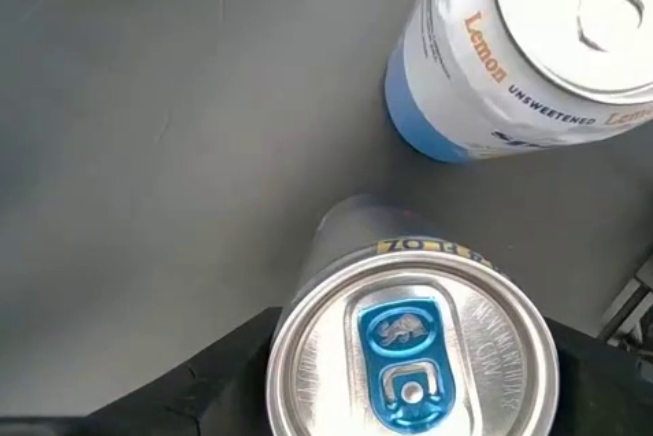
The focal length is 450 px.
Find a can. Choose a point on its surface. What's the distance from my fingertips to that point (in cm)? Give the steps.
Where the fingertips would meet: pixel (393, 329), depth ~ 11.0 cm
Can: pixel (414, 370), depth ~ 7.7 cm
Forward = object depth - fingertip depth = 7.7 - 11.0 = -3.3 cm
Right of the fingertips ~ 0.1 cm
Down from the fingertips ~ 0.2 cm
Straight-line distance = sqrt(forward**2 + right**2 + down**2) = sqrt((-3.3)**2 + 0.1**2 + 0.2**2) = 3.3 cm
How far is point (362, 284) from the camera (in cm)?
7.5
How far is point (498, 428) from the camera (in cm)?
8.0
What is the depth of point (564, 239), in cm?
21.5
